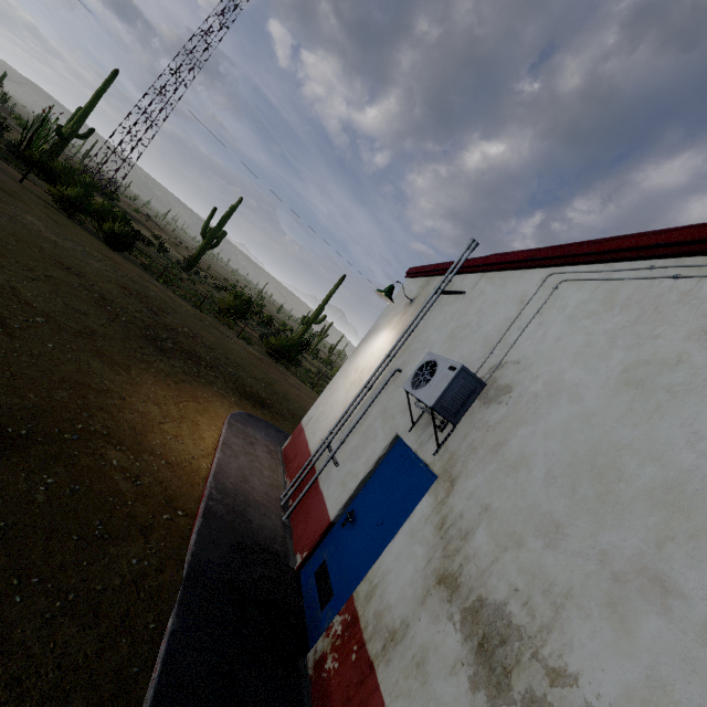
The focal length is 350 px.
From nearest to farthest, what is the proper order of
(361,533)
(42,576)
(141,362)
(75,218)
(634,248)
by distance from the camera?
(42,576), (634,248), (361,533), (141,362), (75,218)

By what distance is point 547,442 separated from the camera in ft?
9.00

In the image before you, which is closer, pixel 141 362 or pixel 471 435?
pixel 471 435

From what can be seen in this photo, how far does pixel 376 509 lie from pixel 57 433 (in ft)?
12.1

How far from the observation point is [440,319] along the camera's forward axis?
547cm

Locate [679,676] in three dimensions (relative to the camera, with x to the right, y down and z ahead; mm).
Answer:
(1430, 1416, 1549)

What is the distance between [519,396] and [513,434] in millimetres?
400

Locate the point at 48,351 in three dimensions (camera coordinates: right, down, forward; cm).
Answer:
(-454, -2, 526)

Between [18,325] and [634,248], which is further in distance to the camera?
[18,325]

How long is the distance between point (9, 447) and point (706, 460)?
17.8 ft

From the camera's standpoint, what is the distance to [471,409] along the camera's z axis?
3.67m

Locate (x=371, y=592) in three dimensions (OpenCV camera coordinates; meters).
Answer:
(0.17, 2.21, 3.26)

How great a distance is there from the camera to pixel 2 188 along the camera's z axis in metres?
13.8

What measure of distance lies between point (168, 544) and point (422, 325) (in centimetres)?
449

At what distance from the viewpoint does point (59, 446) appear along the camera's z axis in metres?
3.81

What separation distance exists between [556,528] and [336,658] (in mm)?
2299

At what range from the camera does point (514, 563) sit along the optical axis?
2396 mm

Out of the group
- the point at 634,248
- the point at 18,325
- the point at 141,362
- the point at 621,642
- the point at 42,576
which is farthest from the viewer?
the point at 141,362

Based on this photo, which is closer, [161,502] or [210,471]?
[161,502]

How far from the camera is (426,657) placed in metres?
2.49

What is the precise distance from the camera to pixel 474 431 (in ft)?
11.3

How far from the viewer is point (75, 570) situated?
2822 millimetres

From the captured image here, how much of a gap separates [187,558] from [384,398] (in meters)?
3.14
